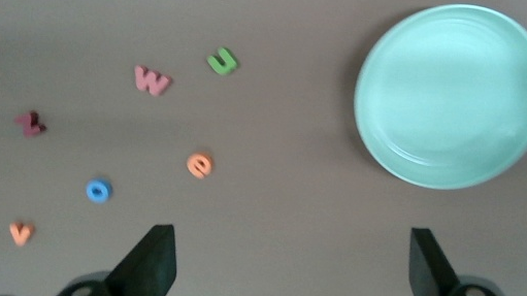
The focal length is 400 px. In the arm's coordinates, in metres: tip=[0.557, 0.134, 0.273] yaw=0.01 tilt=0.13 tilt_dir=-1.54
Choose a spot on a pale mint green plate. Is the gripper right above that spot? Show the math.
Pale mint green plate: pixel (451, 97)
Going straight down, the gripper lands at: (308, 85)
Error right in the picture ≈ 0.154 m
Error up in the picture ≈ -0.016 m
Picture right, in the arm's axes = (cos(yaw), sin(yaw)) = (cos(0.01), sin(0.01)) = (1.000, 0.010)
Picture up, in the arm's axes = (-sin(yaw), cos(yaw)) = (-0.010, 1.000)
Move = error right × picture right + error up × picture up = 0.154 × (1.000, 0.010) + (-0.016) × (-0.010, 1.000) = (0.154, -0.014) m
Goal = tip + move = (0.557, 0.134) + (0.154, -0.014) = (0.711, 0.120) m
Length of the move = √(0.154² + (-0.014)²) = 0.155 m
Lined up (within 0.02 m)? 0.155 ≥ 0.02, so no
